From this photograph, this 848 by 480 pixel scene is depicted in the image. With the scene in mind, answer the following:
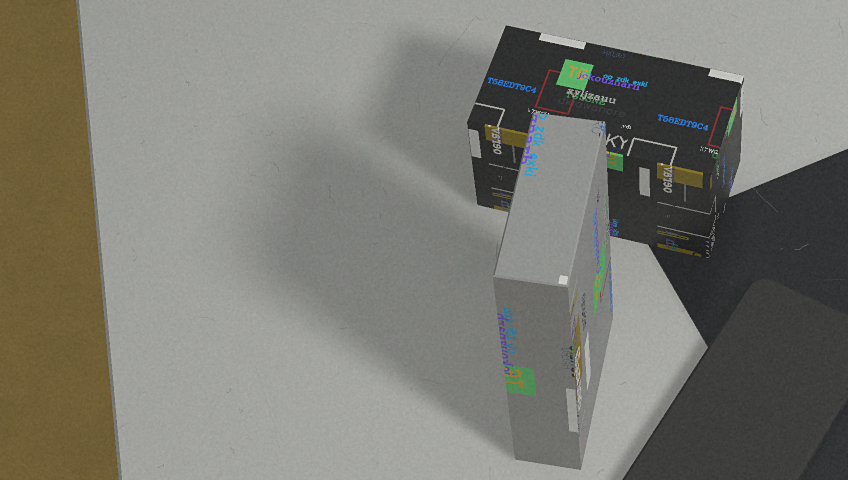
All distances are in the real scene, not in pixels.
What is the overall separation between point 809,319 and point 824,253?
0.046m

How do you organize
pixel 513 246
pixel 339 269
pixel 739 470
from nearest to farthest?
pixel 513 246, pixel 739 470, pixel 339 269

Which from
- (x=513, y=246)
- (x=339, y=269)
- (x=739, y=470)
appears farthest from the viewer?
(x=339, y=269)

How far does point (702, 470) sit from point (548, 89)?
20.5 centimetres

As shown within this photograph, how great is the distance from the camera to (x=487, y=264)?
1.197 metres

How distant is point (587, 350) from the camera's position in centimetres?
108.5

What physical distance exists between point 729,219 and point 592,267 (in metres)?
0.160

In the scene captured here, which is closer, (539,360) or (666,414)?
(539,360)

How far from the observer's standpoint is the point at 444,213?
121.7 cm

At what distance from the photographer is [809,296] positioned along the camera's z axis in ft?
3.829

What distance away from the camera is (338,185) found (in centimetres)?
123.3

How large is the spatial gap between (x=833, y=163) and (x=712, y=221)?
8.8 centimetres

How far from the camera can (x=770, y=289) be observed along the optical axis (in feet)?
3.812

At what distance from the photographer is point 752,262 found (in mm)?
1181

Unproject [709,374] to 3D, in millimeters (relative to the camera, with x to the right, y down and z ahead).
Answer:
(140, 66, 1138)

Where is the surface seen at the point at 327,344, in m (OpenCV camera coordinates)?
(-0.049, 0.053, 1.179)

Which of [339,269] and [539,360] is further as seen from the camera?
[339,269]

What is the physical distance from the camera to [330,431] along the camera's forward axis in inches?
45.34

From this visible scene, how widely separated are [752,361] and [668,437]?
59mm

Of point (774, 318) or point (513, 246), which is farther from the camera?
point (774, 318)

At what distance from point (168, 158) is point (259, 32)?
0.313 ft

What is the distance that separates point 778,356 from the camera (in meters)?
1.141

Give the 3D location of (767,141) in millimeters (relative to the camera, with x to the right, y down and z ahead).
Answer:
(181, -52, 1224)
